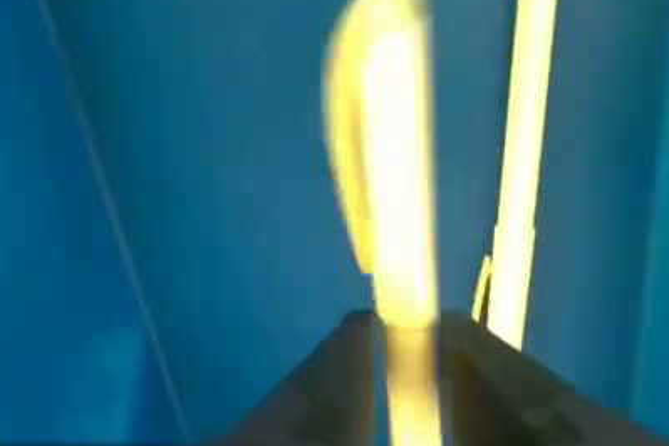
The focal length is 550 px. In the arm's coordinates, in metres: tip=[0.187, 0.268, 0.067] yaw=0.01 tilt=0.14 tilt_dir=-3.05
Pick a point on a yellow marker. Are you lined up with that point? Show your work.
Yellow marker: pixel (378, 86)
Spot straight below the gripper: (416, 345)
Error right in the image: about -0.010 m
Error up in the image: about 0.049 m
Image right, in the arm's axes = (cos(yaw), sin(yaw)) = (cos(0.01), sin(0.01)) = (1.000, 0.010)
Image up, in the arm's axes = (-sin(yaw), cos(yaw)) = (-0.010, 1.000)
Move = error right * image right + error up * image up = -0.010 * (1.000, 0.010) + 0.049 * (-0.010, 1.000) = (-0.010, 0.049) m
New position = tip + move = (0.187, 0.268) + (-0.010, 0.049) = (0.177, 0.317) m
Length of the move = sqrt((-0.010)^2 + 0.049^2) = 0.050 m
Lined up (within 0.02 m)? 0.050 >= 0.02, so no
